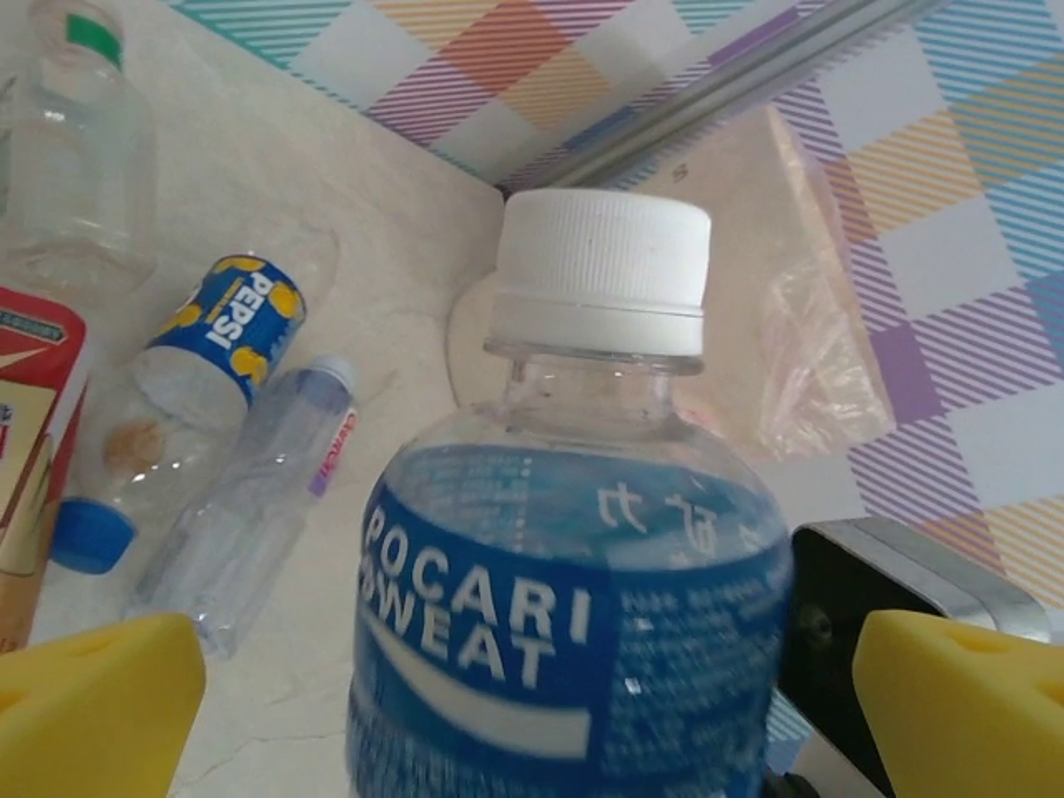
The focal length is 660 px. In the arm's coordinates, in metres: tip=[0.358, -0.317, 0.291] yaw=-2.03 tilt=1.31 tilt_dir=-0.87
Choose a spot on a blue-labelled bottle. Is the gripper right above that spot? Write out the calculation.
Blue-labelled bottle: pixel (574, 617)
Going straight down, the gripper lands at: (528, 648)
Offset right in the picture ~ -0.006 m (measured in the arm's xy plane; from this camera angle, the point appears right of the landing spot)
Offset up in the picture ~ 0.000 m
Picture right, in the arm's axes = (cos(yaw), sin(yaw)) = (cos(-2.03), sin(-2.03)) = (-0.443, -0.896)
Picture up, in the arm's axes = (-sin(yaw), cos(yaw)) = (0.896, -0.443)
Move = offset right * picture right + offset up * picture up = -0.006 * (-0.443, -0.896) + 0.000 * (0.896, -0.443) = (0.003, 0.005) m
Target = tip + move = (0.358, -0.317) + (0.003, 0.005) = (0.361, -0.312) m
Length of the move = sqrt(0.003**2 + 0.005**2) = 0.006 m
Lined up (within 0.02 m)? 0.006 < 0.02, so yes
